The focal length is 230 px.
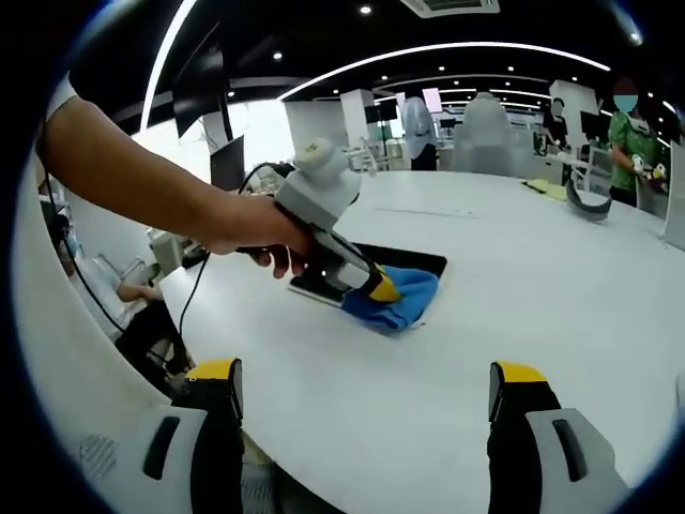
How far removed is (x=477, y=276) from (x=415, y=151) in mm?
2326

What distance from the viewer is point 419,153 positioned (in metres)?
2.20

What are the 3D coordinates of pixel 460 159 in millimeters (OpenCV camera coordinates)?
(550, -550, 1008)

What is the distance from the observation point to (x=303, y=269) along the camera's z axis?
229 millimetres

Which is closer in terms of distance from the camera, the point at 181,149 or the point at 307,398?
the point at 307,398

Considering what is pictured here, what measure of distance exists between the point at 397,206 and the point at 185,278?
0.64 meters

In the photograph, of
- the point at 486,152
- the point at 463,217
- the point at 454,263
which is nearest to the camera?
the point at 454,263

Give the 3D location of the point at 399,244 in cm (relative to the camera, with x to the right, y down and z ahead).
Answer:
(8.4, -3.6, 43.0)

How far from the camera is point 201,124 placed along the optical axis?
10.051 ft

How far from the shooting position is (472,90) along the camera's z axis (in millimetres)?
4292

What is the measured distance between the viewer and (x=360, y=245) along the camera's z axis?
0.44 m

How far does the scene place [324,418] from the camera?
0.559ft

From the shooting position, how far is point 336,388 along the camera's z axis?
0.20m

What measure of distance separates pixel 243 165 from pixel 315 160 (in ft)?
2.46

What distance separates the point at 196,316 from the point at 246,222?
0.29m

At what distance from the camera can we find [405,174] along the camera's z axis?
3.586 feet

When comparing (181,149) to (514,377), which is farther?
(181,149)

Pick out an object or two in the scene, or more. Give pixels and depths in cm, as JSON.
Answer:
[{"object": "blue cloth", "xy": [394, 301], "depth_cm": 25.8}]
